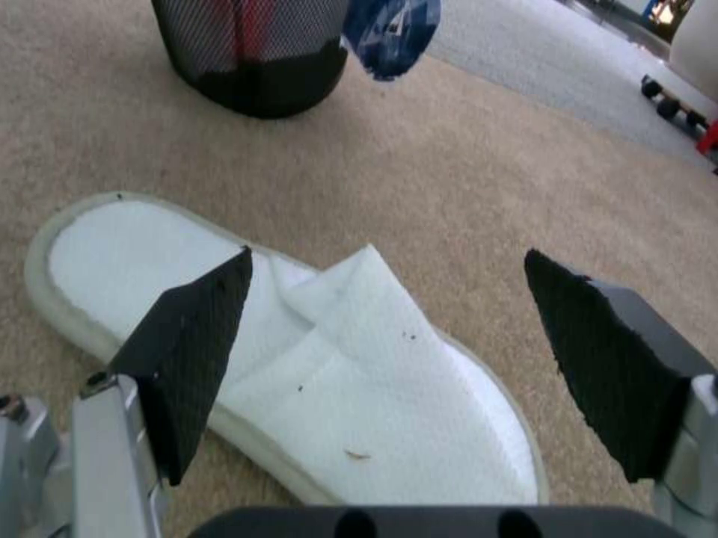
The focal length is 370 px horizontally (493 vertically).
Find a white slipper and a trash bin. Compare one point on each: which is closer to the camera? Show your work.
White slipper: pixel (348, 397), depth ≈ 18.4 cm
Trash bin: pixel (265, 58), depth ≈ 33.1 cm
Compare the depths: 18.4 < 33.1
Closer to the camera: white slipper
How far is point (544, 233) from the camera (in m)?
0.408
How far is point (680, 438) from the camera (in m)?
0.073
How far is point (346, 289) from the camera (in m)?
0.194
